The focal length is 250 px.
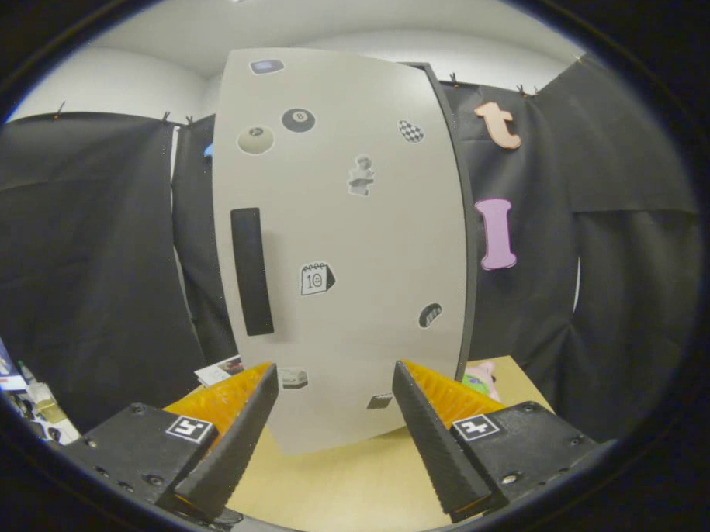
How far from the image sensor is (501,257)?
2.814ft

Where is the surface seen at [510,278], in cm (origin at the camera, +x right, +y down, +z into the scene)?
(62.5, 5.4, 85.9)

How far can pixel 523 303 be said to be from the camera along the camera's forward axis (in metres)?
0.85

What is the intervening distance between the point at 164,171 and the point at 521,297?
166.3 centimetres

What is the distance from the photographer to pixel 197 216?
2.995 ft

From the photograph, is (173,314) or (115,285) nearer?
(115,285)

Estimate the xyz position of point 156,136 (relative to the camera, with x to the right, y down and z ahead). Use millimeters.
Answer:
(-872, -685, 694)

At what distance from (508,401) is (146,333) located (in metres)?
1.32

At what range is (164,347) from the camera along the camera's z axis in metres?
0.78

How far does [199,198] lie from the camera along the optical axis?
35.48 inches

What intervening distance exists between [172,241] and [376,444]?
3.773 feet

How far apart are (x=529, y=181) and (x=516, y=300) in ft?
1.83

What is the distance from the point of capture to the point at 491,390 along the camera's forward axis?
54.6 cm

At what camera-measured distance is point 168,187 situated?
2.736 ft

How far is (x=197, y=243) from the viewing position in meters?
0.93

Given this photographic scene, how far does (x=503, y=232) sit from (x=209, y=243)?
1206 mm

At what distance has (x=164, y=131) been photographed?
73.0 centimetres

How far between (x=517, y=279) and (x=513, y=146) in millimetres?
631

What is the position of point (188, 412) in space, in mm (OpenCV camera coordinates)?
(-72, 77, 73)

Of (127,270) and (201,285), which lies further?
(201,285)

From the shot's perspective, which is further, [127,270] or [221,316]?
[221,316]
